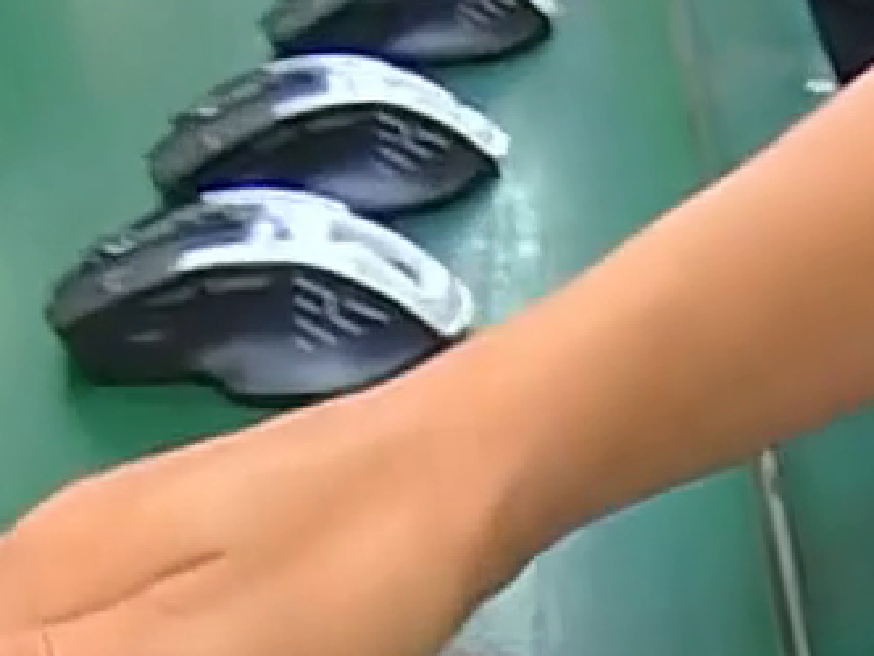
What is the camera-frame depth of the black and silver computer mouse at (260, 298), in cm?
48.7
